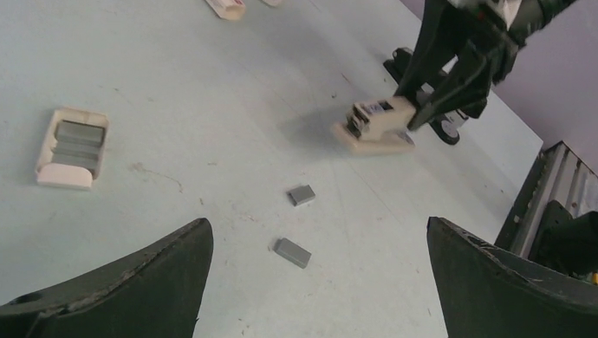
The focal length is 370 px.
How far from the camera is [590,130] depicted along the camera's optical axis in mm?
628

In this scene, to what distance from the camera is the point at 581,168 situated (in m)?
0.634

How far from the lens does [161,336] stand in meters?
0.103

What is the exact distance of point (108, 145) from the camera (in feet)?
0.927

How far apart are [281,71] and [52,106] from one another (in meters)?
0.220

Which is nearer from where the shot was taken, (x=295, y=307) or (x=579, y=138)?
(x=295, y=307)

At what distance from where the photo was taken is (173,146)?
305mm

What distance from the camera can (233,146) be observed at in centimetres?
33.1

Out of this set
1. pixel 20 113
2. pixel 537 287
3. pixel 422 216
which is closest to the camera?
pixel 537 287

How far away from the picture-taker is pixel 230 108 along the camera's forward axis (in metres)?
0.354

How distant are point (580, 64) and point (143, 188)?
2.298ft

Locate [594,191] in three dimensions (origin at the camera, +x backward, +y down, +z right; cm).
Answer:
(-59.9, 3.8, 50.6)

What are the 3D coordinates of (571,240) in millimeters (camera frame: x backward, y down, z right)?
(-407, 83, 317)

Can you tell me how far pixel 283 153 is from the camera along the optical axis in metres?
0.351

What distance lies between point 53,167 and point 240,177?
12.9 centimetres

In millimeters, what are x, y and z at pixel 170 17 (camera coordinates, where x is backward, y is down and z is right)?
(-392, -154, -130)

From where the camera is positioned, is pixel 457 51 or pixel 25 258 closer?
pixel 25 258

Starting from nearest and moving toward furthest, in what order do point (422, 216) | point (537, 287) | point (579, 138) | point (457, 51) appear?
point (537, 287) < point (457, 51) < point (422, 216) < point (579, 138)

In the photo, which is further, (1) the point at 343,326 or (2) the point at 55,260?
(1) the point at 343,326

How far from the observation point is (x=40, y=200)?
0.241 metres

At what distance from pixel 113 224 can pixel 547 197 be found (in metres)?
0.558

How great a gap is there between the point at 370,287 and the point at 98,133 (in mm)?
241

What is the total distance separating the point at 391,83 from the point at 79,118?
1.241ft
